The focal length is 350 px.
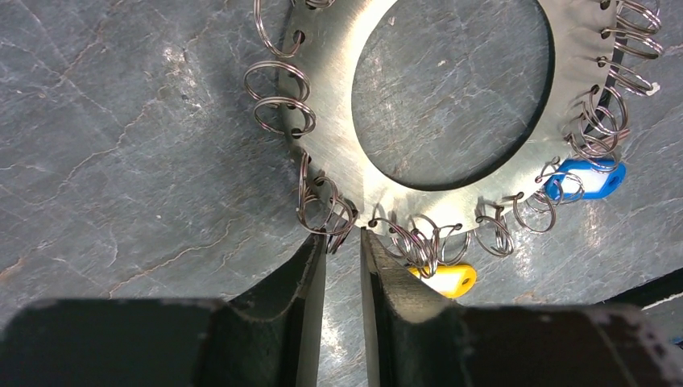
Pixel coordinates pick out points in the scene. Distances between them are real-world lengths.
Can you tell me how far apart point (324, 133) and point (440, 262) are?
9.6cm

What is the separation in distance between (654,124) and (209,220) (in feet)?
0.725

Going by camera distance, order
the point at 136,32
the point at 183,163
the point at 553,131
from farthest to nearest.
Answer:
1. the point at 553,131
2. the point at 183,163
3. the point at 136,32

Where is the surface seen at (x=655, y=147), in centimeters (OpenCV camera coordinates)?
(16.4, -2.5, 18.3)

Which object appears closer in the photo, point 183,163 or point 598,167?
point 183,163

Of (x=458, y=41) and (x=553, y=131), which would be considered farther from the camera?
(x=553, y=131)

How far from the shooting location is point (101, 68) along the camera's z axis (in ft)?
0.365

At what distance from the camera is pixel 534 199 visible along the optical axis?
18.0 centimetres

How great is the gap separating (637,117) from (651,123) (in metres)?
0.011

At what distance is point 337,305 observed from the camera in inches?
7.27

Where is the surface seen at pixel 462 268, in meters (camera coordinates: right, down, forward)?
(0.063, 0.040, 0.188)

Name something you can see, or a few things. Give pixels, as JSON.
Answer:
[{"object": "keyring", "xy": [323, 137]}]

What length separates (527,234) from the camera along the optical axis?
192 mm

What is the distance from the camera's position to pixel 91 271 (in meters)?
0.144

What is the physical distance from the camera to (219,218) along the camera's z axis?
14.5 cm

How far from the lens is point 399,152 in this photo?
5.89 inches

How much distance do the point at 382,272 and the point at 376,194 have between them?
63 mm

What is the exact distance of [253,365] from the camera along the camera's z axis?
43 millimetres
